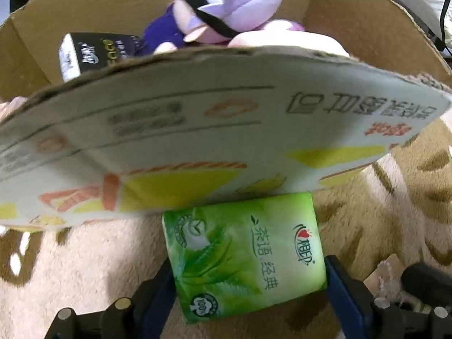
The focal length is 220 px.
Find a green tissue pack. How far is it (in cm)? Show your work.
Location: (244, 253)
Endpoints: (236, 201), (255, 311)
Span in the image = √((255 - 236)² + (311 - 201)²) = 112 px
True span ≈ 5.0 cm
Distance from the camera = focal length × true span / span in the image = 220 × 5.0 / 112 = 9.8 cm
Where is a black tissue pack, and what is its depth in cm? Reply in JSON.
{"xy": [97, 54], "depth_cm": 8.7}
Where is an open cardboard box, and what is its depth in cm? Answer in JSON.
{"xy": [219, 123], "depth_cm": 4.7}
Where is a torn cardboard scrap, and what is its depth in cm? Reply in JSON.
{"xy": [385, 274], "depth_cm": 13.1}
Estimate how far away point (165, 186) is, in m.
0.08
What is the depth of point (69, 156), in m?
0.04
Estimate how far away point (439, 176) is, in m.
0.17
